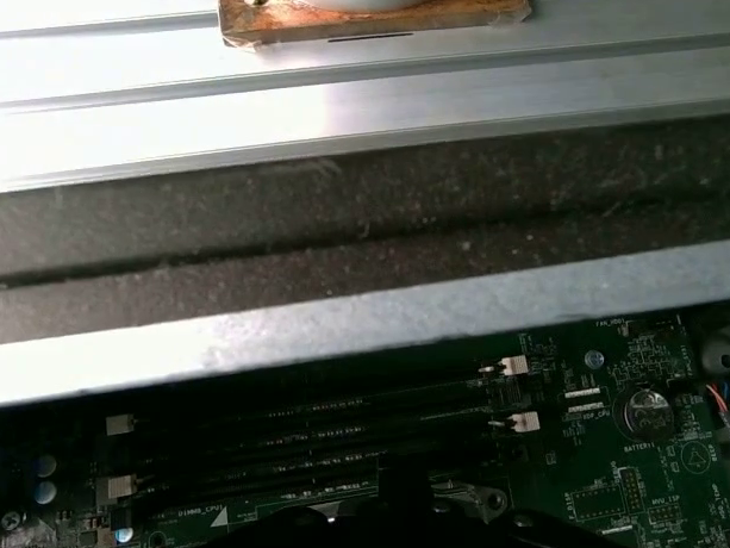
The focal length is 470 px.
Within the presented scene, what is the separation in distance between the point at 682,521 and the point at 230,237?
0.22 metres

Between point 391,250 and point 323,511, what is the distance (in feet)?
0.52

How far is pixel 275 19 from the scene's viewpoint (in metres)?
0.24

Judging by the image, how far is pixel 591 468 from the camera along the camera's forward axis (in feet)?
0.60

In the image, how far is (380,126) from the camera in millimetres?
234

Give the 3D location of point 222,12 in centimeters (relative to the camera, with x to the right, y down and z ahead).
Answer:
(-7.1, -13.0, 23.5)

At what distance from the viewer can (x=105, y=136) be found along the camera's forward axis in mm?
228

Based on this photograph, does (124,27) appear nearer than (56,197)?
No

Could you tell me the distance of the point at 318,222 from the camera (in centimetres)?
4.2

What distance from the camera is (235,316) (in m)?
0.04

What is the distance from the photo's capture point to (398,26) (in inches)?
9.57

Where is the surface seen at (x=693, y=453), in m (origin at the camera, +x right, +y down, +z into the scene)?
(0.133, 0.072, 0.185)

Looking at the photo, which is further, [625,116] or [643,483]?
[625,116]

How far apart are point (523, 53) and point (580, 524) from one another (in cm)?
22.3

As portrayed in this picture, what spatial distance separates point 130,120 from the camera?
0.753ft

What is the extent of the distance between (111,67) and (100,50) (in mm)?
11

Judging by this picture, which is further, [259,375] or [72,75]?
[72,75]

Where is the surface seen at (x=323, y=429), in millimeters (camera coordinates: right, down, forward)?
(-16, 59, 179)

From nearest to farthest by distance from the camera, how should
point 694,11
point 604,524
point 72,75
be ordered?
1. point 604,524
2. point 72,75
3. point 694,11

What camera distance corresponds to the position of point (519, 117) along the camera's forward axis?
0.783 feet

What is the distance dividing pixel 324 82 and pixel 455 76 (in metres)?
0.07

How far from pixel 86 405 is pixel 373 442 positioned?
0.11m

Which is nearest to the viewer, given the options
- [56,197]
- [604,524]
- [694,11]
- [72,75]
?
[56,197]
